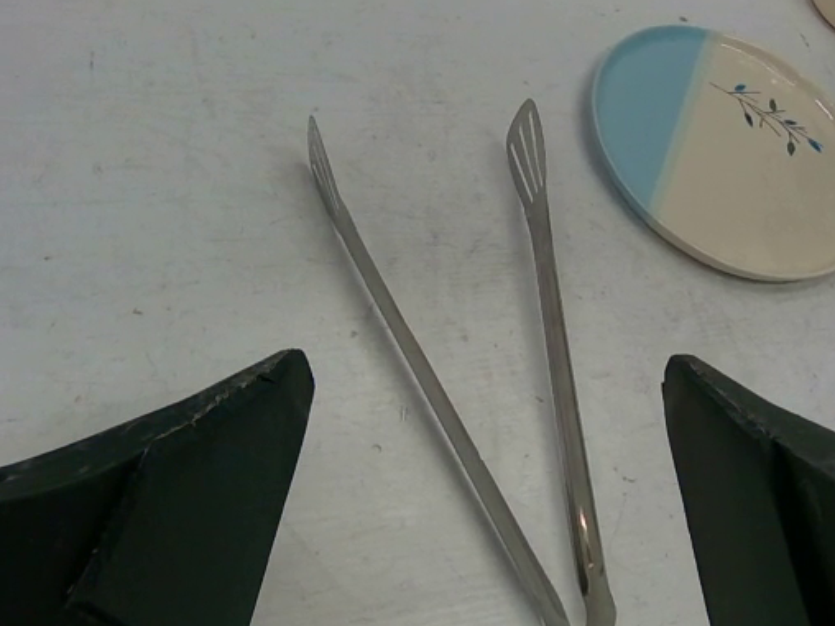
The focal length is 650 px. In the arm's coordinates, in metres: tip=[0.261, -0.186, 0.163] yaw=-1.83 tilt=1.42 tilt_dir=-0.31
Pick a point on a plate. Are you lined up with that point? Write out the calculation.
Plate: pixel (725, 148)
Spot straight below the gripper: (393, 507)
Error right in the picture: about 0.195 m
Error up in the picture: about 0.238 m
Picture right, in the arm's axes = (cos(yaw), sin(yaw)) = (cos(-1.83), sin(-1.83)) = (-0.256, -0.967)
Picture up, in the arm's axes = (-sin(yaw), cos(yaw)) = (0.967, -0.256)
Move = error right * picture right + error up * picture up = 0.195 * (-0.256, -0.967) + 0.238 * (0.967, -0.256) = (0.180, -0.249) m
New position = tip + move = (0.261, -0.186) + (0.180, -0.249) = (0.441, -0.435) m
Distance to move = sqrt(0.180^2 + (-0.249)^2) = 0.307 m
Lined up (within 0.02 m)? 0.307 >= 0.02, so no
